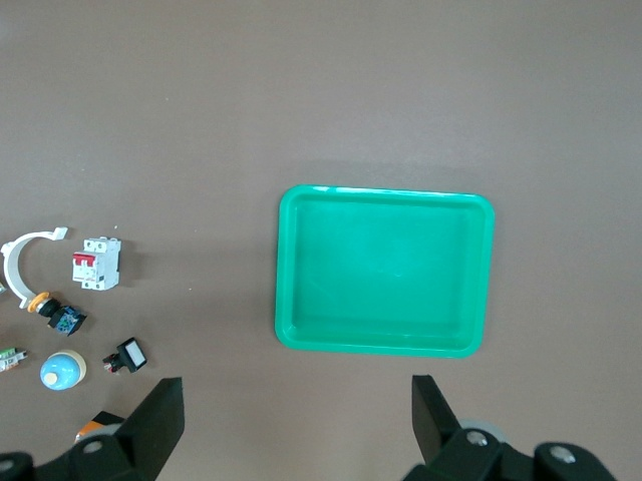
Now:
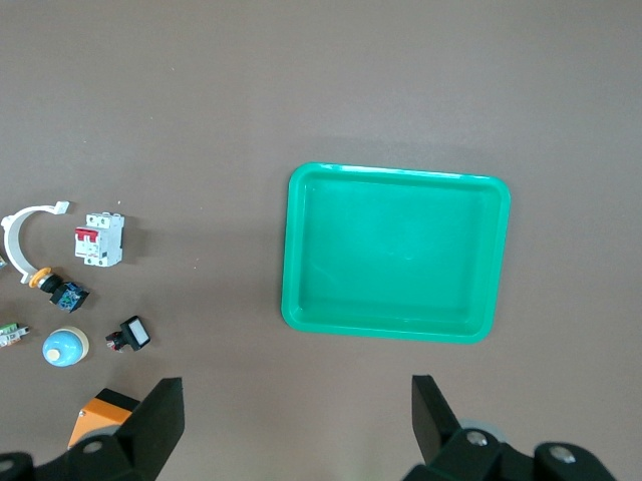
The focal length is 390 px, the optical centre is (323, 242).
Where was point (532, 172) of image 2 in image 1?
[514, 189]
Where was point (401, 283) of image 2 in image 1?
[392, 299]
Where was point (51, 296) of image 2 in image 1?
[49, 320]
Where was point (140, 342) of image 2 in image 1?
[137, 363]
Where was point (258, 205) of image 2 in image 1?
[250, 227]
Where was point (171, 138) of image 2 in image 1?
[165, 164]
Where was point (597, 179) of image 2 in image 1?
[577, 195]
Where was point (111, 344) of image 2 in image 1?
[108, 366]
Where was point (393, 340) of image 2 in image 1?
[386, 356]
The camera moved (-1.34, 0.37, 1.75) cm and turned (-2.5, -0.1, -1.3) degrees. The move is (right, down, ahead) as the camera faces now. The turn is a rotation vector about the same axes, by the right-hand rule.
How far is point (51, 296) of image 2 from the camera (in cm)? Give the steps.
Same point in image 1: (49, 320)
Lens distortion: small
Without the rotation = (49, 320) rotated by (2.5, 0.1, 1.3) degrees = (51, 296)
Disparity in x = 51 − 51 = 0 px, too small to triangulate
Estimated depth ≈ 64.6 cm
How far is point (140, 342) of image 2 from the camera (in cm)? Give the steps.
Same point in image 1: (137, 363)
Lens distortion: small
Without the rotation = (137, 363) rotated by (2.5, 0.1, 1.3) degrees = (138, 340)
Disparity in x = 138 − 140 = -2 px, too small to triangulate
Estimated depth ≈ 63.5 cm
